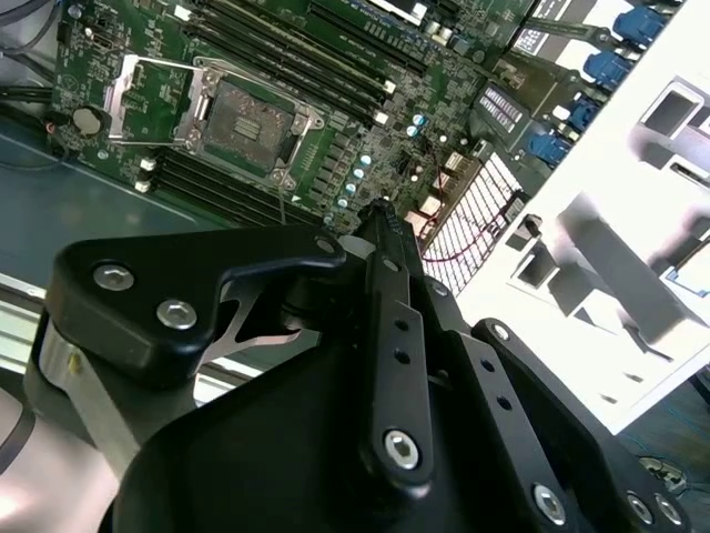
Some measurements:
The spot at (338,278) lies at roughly 114 millimeters from the camera.
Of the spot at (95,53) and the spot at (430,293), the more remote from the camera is the spot at (95,53).
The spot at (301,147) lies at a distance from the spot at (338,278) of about 251 millimeters.
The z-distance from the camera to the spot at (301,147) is 344 millimeters.
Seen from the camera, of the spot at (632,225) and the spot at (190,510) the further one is the spot at (632,225).
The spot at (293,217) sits 377 millimeters from the camera.
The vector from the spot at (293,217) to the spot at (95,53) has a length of 186 millimeters.
